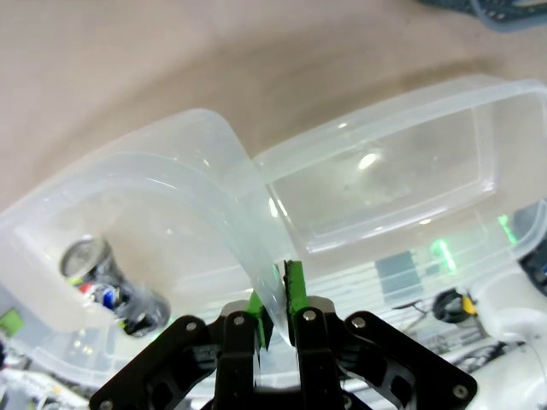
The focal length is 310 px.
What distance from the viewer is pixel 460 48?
0.245 m

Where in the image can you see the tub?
(171, 162)

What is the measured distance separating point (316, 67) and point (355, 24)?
57 millimetres

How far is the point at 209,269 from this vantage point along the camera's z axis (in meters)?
0.436

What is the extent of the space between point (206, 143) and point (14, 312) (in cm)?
74.9

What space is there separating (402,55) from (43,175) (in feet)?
1.528

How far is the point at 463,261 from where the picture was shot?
1.553 ft

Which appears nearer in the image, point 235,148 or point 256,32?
point 256,32

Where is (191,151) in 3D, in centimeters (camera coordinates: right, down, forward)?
(-8.8, -6.5, 32.2)

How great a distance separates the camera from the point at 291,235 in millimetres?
395

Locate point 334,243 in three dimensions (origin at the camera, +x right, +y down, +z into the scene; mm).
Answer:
(80, 42, 403)

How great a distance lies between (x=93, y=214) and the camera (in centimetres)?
38.2

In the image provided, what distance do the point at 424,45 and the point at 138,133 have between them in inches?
12.34

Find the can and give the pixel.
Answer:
(108,282)

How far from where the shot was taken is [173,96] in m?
0.290

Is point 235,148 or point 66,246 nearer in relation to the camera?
point 235,148

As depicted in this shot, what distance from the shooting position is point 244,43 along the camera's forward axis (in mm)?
259

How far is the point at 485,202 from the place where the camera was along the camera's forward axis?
14.03 inches
